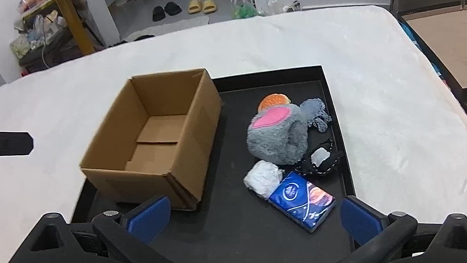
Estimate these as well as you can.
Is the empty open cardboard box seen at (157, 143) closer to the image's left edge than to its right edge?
yes

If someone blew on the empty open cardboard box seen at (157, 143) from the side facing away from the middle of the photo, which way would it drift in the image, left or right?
right

